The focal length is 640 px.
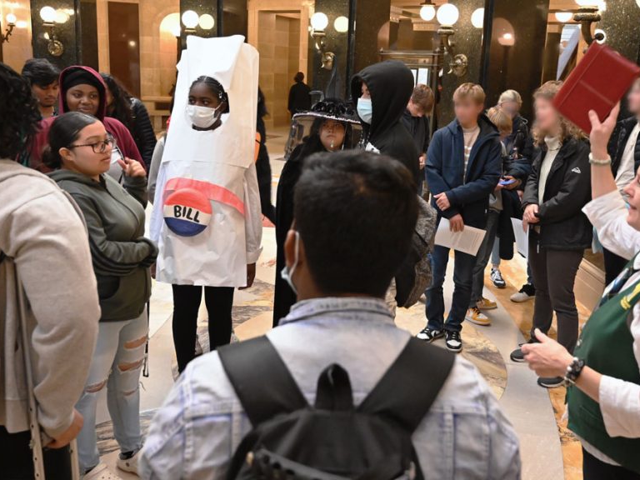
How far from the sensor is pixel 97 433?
313 centimetres

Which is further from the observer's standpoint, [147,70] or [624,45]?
[147,70]

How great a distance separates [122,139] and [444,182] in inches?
80.7

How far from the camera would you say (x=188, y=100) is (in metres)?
2.91

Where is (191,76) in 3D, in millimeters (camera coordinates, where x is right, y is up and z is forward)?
(-587, 748, 2932)

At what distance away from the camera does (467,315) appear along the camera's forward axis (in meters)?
4.92

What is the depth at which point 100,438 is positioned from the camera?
3.07 meters

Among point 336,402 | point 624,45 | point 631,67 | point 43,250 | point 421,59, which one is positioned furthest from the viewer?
point 421,59

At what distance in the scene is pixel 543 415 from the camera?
11.4 ft

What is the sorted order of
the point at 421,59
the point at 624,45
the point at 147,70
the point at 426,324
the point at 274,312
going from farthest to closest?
the point at 147,70
the point at 421,59
the point at 624,45
the point at 426,324
the point at 274,312

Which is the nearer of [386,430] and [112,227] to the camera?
[386,430]

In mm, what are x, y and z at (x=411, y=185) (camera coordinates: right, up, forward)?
(156, 93, 1090)

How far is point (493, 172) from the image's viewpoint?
13.6 feet

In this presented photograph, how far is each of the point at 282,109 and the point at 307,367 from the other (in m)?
21.1

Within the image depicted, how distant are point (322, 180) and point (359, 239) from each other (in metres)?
0.11

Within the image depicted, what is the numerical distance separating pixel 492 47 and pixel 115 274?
780 cm

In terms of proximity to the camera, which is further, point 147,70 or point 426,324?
point 147,70

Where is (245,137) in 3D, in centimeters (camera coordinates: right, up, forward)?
(-34, 48, 296)

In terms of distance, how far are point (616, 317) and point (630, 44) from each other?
520 centimetres

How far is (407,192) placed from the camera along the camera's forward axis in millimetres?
1057

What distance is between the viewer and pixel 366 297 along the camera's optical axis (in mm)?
1033

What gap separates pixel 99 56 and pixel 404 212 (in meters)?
18.4

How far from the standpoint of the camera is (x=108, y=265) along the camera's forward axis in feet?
7.71
